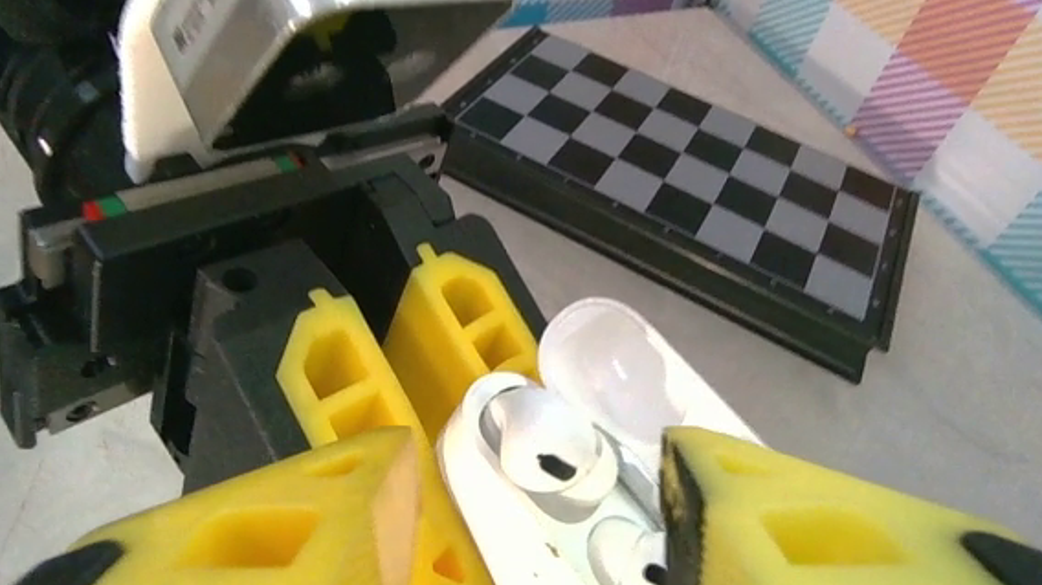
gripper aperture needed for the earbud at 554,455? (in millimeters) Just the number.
14
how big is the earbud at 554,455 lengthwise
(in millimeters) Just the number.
23
